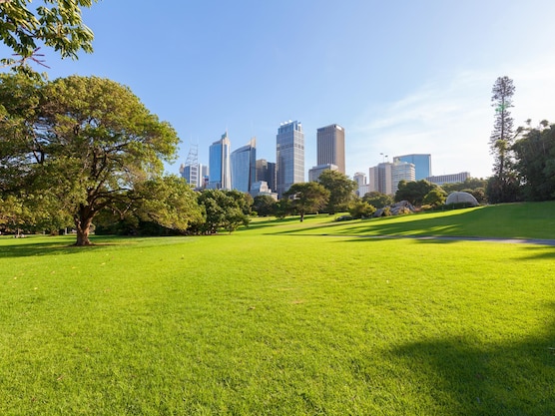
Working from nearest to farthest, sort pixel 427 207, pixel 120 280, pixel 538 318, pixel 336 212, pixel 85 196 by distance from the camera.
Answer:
pixel 538 318 < pixel 120 280 < pixel 85 196 < pixel 427 207 < pixel 336 212

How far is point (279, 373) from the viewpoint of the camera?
2.58 meters

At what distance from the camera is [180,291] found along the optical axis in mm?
5134

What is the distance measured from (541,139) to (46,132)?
171 feet

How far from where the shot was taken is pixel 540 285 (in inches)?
191

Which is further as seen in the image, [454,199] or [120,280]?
[454,199]

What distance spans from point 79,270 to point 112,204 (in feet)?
31.1

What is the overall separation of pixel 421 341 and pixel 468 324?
0.81 meters

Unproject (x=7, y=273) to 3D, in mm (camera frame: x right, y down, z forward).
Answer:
(-7087, 1730, 7126)

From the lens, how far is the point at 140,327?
11.6 feet

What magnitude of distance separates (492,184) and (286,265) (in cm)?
5833

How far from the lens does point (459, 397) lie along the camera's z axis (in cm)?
229

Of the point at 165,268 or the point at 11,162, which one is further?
the point at 11,162

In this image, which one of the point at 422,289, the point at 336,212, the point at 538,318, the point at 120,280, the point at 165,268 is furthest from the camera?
the point at 336,212

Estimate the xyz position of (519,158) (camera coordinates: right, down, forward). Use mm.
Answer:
(35184, -7265, 43233)

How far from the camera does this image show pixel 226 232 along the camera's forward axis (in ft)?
106

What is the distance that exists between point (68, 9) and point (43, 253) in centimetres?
1192

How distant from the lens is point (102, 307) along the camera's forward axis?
429 centimetres

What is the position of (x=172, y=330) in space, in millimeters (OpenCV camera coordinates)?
(-1301, 1511, 3439)

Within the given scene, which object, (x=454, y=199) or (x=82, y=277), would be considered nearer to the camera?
(x=82, y=277)

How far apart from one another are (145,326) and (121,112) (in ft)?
44.1

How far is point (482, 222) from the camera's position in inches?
855

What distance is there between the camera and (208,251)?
1124 cm
